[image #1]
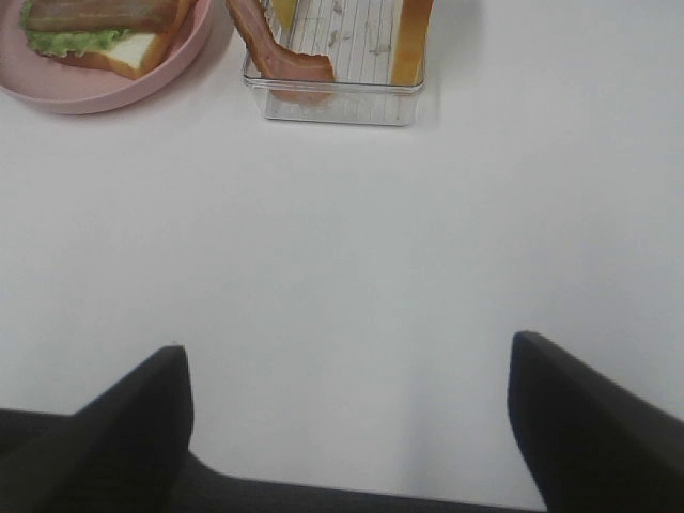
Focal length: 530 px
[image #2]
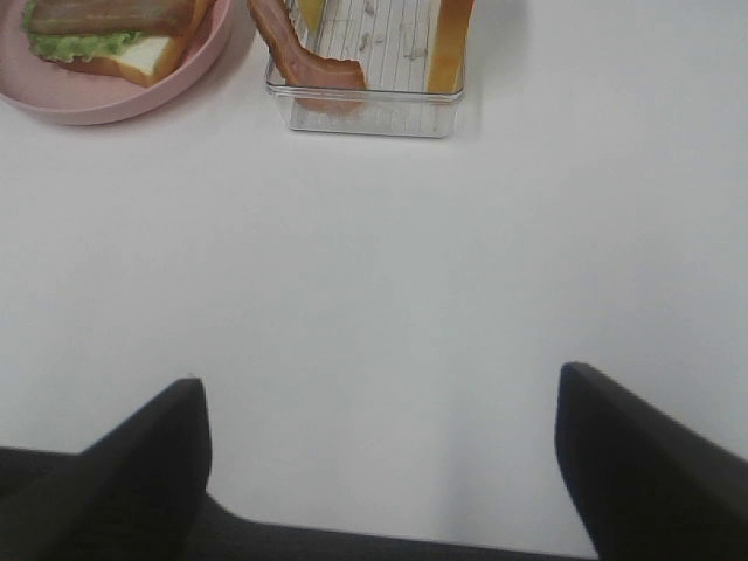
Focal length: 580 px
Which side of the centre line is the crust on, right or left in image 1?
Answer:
Left.
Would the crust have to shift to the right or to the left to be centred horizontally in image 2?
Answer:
Right.
